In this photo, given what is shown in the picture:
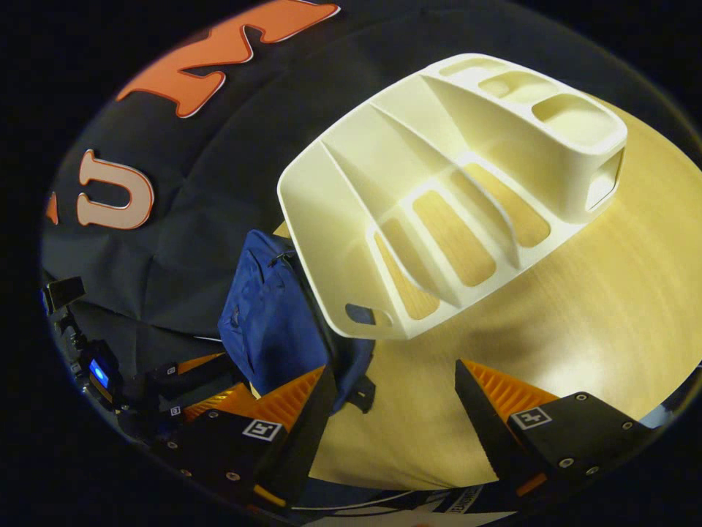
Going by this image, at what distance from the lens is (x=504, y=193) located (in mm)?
245

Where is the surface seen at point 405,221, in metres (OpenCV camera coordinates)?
(0.079, -0.071, 0.333)

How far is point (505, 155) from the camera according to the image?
197 mm

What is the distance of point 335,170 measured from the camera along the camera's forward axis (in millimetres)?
283

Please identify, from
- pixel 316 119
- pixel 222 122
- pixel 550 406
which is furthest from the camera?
pixel 316 119

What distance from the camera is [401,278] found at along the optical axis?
1.055 ft

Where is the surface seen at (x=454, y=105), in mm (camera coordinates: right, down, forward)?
(110, -212, 193)

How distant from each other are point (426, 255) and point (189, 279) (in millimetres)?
692

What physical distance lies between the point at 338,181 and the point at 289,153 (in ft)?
0.791

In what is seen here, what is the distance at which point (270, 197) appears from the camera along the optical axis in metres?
0.536

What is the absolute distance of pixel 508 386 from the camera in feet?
0.276

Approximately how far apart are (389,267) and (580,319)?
10.66 inches

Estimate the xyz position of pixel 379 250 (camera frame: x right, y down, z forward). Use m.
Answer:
(0.043, -0.022, 0.353)

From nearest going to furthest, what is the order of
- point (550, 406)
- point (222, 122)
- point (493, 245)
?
point (550, 406)
point (493, 245)
point (222, 122)

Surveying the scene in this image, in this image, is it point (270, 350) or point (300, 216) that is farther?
point (270, 350)

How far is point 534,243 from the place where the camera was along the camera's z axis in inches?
8.19

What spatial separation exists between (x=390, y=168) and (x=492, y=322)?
0.855ft

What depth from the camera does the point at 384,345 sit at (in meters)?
0.325

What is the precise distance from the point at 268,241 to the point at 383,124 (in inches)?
11.65

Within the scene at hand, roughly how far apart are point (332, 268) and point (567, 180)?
26.3 centimetres

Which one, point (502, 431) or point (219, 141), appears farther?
point (219, 141)

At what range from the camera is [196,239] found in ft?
1.713

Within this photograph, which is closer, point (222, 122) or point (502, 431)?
point (502, 431)
